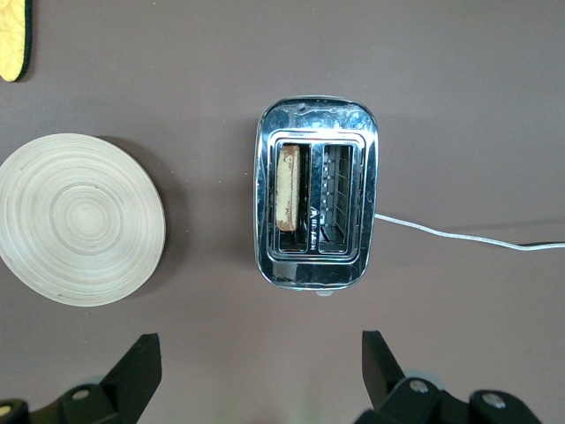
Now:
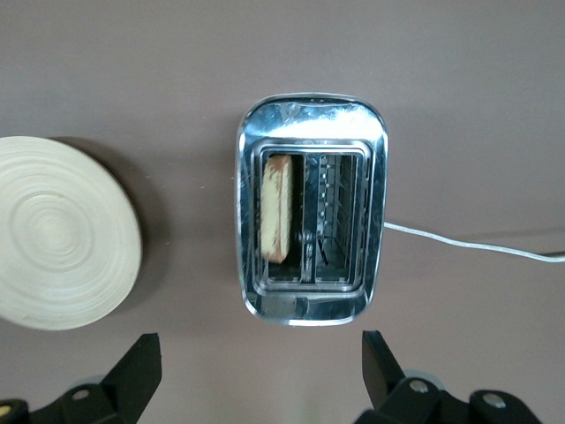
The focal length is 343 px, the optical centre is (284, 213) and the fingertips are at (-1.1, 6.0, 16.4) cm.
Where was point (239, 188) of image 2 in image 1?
[258, 170]
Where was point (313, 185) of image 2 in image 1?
[318, 169]
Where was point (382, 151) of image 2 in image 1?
[374, 142]
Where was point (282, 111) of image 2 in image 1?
[293, 109]
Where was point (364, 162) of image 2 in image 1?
[359, 151]
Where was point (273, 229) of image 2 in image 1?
[286, 201]
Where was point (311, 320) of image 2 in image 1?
[315, 284]
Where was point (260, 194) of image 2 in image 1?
[276, 173]
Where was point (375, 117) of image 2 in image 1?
[368, 115]
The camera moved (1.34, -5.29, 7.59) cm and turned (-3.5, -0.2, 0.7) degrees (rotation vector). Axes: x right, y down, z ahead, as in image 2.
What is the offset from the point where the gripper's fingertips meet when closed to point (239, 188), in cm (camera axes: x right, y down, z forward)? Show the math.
Match in image 1: (258, 170)
Lens distortion: small
With the camera's turn undone = (258, 170) rotated by (3.5, 0.2, -0.7) degrees = (258, 149)
Parallax in y = 149 − 188 = -39 px
Pixels from centre = 149 − 213 = -64 px
Depth = (focal length × move down − pixels from centre × move ahead) / parallax = (343 × (-5.29) − (-64) × 7.59) / (-39) = (-1814.47 − (-485.76)) / (-39) = -1328.71 / (-39) = 34.1 cm
Right of the camera = (x − centre x) × depth / focal length = (239 − 284) × 34.1 / 343 = -4.5 cm
Down from the camera = (y − centre y) × depth / focal length = (188 − 213) × 34.1 / 343 = -2.5 cm
Offset = (right, down, depth) − fingertips = (-4.5, -2.5, 34.1) − (-1.1, 6.0, 16.4) = (-3.4, -8.5, 17.7) cm
Is that point where the fingertips would close? no
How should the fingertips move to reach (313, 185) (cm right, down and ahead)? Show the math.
Match in image 1: (318, 169)
Lens distortion: small
With the camera's turn undone = (318, 169) rotated by (3.5, 0.2, -0.7) degrees = (319, 147)
Parallax in y = 147 − 185 = -38 px
Pixels from centre = 147 − 213 = -66 px
Depth = (focal length × move down − pixels from centre × move ahead) / parallax = (343 × (-5.29) − (-66) × 7.59) / (-38) = (-1814.47 − (-500.94)) / (-38) = -1313.53 / (-38) = 34.6 cm
Right of the camera = (x − centre x) × depth / focal length = (313 − 284) × 34.6 / 343 = 2.9 cm
Down from the camera = (y − centre y) × depth / focal length = (185 − 213) × 34.6 / 343 = -2.8 cm
Offset = (right, down, depth) − fingertips = (2.9, -2.8, 34.6) − (-1.1, 6.0, 16.4) = (4.0, -8.8, 18.2) cm
Is that point where the fingertips would close? no
